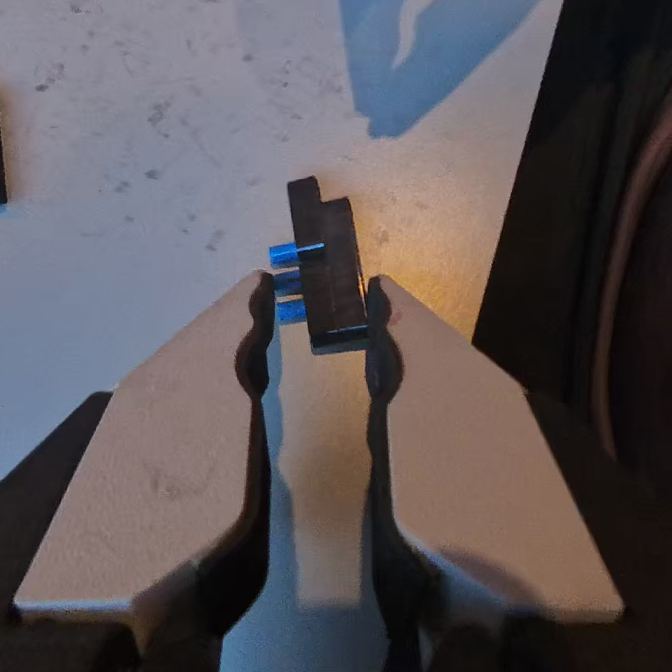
(1) From the camera's viewpoint, is the spot at (234,370) closer in than the black-and-blue lego assembly at (324,266)?
Options: No | Yes
Solution: Yes
(2) Give the depth of the spot at (276,276) relative to the camera.
Options: 335 millimetres | 155 millimetres
Solution: 155 millimetres
(3) Work out whether the spot at (424,603) or the spot at (225,260) is the more distant one.
Options: the spot at (424,603) | the spot at (225,260)
Solution: the spot at (225,260)
(4) What is the distance between the camera and the spot at (249,209)?
Options: 103 millimetres | 162 millimetres | 256 millimetres
Solution: 162 millimetres
(5) need distance the spot at (424,603) to the black-and-blue lego assembly at (324,266)
Options: 45 millimetres | 96 millimetres | 203 millimetres
Solution: 96 millimetres
(6) Camera-to-spot at (350,307) range?
Options: 77 millimetres | 540 millimetres | 147 millimetres | 282 millimetres
Solution: 147 millimetres
(7) Guess how far the spot at (522,55) is from the lens.
Options: 44 millimetres | 166 millimetres | 86 millimetres
Solution: 166 millimetres
